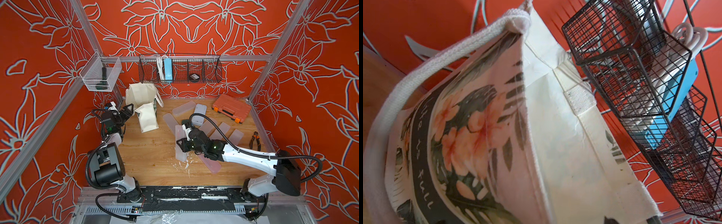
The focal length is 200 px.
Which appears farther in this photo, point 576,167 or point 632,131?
point 632,131

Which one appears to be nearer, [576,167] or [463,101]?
[463,101]

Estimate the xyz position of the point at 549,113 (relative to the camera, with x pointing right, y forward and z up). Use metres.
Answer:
(0.010, 0.313, -0.003)

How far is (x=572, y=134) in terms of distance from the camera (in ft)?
0.992

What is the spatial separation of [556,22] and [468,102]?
0.902 feet

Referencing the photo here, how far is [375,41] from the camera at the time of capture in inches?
12.78

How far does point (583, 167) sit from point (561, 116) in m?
0.078

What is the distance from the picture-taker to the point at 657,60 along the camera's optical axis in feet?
1.109

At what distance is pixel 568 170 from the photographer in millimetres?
286

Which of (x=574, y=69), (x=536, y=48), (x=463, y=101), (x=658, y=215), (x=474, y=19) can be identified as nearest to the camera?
(x=463, y=101)

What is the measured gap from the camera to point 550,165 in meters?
0.301

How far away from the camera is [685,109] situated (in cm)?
47.5

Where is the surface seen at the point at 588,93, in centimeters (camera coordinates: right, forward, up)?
(6.7, 30.4, 2.6)

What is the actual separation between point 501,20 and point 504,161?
0.343 feet

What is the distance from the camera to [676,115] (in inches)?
18.85

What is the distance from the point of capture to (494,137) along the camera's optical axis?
0.339 feet

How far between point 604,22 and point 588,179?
0.256 m

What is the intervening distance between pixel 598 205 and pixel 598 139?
82mm

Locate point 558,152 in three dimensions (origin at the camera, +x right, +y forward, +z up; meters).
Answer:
(0.023, 0.303, -0.058)

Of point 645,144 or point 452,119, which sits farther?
point 645,144

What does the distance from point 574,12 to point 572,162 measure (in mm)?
239

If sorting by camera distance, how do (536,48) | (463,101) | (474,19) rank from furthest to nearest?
(474,19), (536,48), (463,101)

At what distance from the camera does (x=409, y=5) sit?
30.4cm
